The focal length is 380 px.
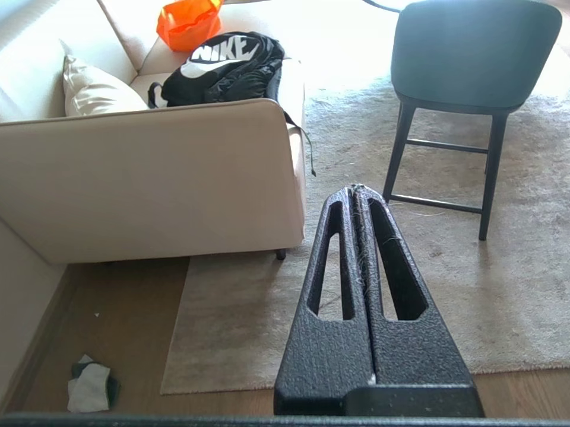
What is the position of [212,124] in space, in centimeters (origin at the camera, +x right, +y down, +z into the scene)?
(-16.3, -20.2, 89.0)

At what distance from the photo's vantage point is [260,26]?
1.881 m

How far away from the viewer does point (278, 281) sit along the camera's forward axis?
1.304 meters

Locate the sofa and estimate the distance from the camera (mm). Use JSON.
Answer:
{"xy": [137, 178], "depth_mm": 1016}

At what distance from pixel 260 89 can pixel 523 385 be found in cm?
117.3

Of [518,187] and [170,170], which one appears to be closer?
[170,170]

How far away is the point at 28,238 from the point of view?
1211 millimetres

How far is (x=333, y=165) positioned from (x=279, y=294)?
65.8 centimetres

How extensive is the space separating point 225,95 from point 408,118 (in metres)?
0.574

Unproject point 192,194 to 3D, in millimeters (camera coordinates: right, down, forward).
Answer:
(-245, -50, 1055)

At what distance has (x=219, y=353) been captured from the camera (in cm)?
116.9

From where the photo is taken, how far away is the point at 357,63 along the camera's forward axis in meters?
2.230

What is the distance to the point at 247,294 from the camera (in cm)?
129.0

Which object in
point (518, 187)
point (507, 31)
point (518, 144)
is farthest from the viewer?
point (518, 144)

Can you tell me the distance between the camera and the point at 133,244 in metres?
1.219

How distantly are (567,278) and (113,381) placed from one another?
4.756ft

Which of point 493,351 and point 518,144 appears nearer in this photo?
point 493,351

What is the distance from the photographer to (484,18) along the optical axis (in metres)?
0.822
